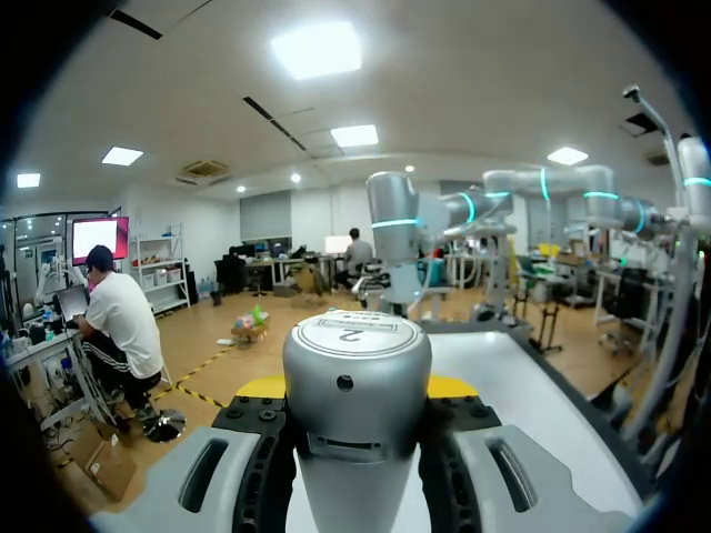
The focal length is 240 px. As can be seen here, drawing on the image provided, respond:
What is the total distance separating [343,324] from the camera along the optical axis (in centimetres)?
8.0

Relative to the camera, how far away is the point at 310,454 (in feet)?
0.216

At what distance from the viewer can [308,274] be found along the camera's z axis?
12.429ft

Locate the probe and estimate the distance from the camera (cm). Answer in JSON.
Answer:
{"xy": [356, 379], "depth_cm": 5.8}

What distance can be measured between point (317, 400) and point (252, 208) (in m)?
6.107

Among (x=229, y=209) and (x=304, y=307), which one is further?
(x=229, y=209)

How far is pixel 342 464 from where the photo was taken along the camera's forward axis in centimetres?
6.2

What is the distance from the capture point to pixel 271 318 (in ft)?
10.931

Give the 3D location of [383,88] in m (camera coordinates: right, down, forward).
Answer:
(0.225, -1.874, 1.808)

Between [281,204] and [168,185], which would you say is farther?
[281,204]

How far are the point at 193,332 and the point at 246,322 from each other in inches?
42.35

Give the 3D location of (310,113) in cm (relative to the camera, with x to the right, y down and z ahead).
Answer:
(-59.7, -189.3, 224.9)

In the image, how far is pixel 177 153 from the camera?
2.300 metres

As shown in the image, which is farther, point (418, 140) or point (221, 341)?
point (418, 140)

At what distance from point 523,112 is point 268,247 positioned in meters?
5.644

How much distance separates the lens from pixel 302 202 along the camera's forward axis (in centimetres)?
513.5

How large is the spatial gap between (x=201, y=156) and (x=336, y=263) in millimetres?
3389

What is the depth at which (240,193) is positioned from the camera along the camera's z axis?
491.6 cm
